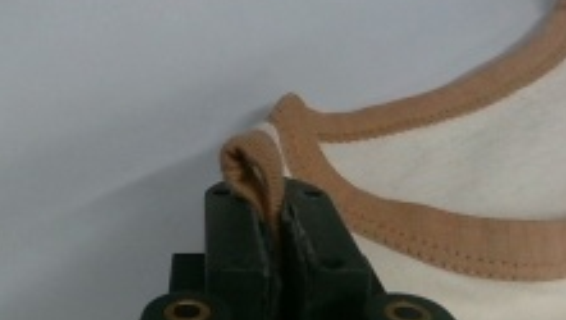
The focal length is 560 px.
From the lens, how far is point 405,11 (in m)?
0.177

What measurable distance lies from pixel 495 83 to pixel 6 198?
0.131 metres

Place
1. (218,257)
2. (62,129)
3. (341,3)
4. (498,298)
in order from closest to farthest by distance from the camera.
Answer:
(218,257), (498,298), (62,129), (341,3)

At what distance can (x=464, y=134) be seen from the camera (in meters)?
0.142

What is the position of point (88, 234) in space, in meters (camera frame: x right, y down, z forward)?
(-0.046, 0.018, 0.127)

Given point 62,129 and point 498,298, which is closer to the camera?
point 498,298

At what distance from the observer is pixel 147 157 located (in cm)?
14.0

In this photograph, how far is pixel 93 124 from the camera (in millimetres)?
142

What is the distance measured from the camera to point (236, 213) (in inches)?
3.65

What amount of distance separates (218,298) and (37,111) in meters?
0.092

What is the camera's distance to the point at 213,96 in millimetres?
152

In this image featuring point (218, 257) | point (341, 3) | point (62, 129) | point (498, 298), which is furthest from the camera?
point (341, 3)

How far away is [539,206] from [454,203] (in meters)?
0.018

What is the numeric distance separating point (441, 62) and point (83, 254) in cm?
11.3

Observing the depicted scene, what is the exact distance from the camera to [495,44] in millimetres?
175

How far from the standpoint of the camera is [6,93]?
5.60 inches

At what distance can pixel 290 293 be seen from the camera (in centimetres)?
8.2

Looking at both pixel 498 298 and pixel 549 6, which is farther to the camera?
pixel 549 6

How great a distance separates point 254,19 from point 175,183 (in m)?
0.059

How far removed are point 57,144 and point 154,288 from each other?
46 mm

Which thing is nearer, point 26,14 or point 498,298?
point 498,298

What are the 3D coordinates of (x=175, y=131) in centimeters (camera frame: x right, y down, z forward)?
(-2.9, -0.7, 14.4)

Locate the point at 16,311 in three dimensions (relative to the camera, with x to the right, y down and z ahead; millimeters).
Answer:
(-59, 34, 116)
